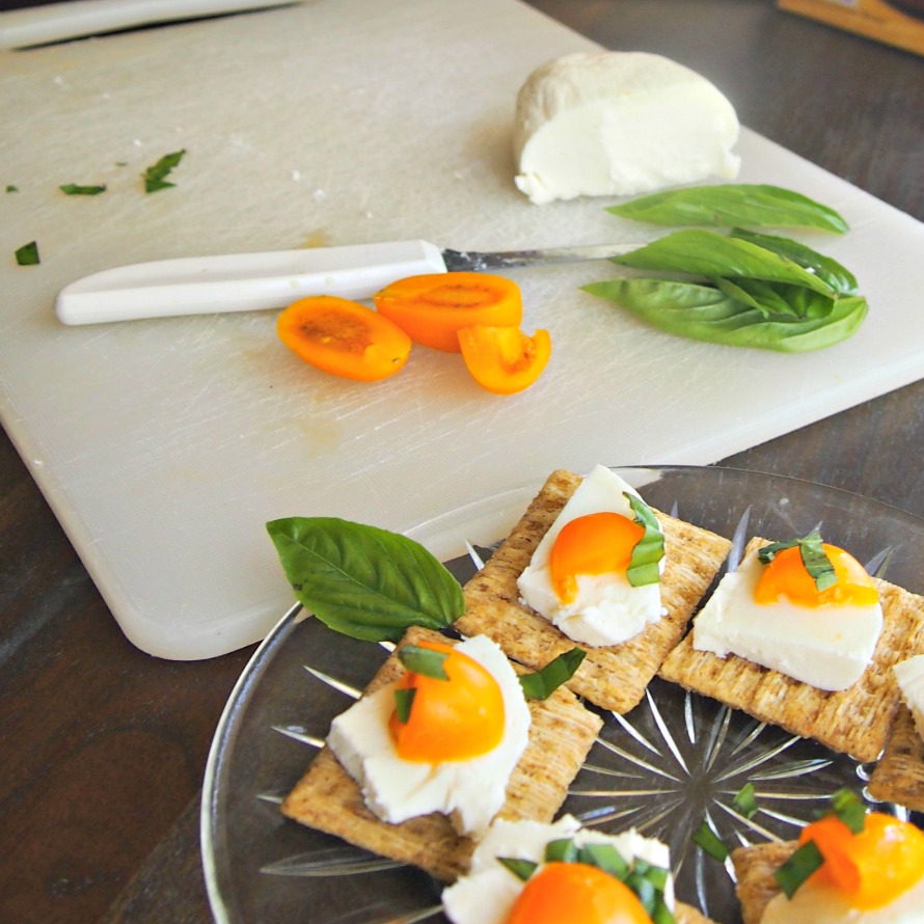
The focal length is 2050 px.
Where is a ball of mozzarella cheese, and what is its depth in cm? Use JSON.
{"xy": [621, 128], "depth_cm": 56.6}
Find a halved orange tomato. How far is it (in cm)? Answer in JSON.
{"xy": [449, 305], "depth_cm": 49.8}
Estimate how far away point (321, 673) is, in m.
0.390
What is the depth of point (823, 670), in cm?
39.0
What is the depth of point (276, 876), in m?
0.353
